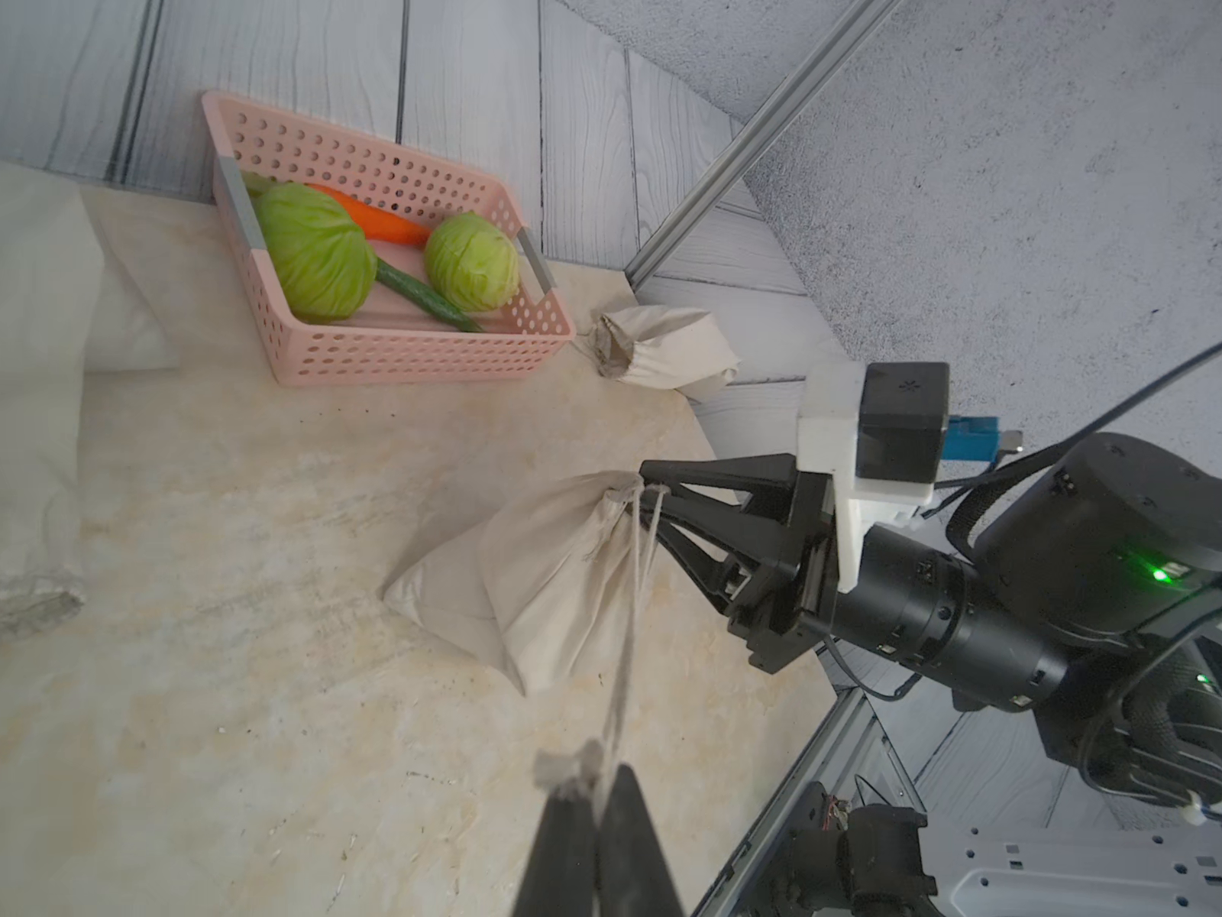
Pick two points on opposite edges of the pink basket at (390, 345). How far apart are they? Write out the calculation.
Physical span ≈ 21.6 cm
Opposite edges: (386, 141), (394, 382)
Span in the image = √((394 − 386)² + (382 − 141)²) = 241 px
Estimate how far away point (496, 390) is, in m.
0.559
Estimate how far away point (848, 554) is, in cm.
20.1
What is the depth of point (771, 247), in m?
0.744
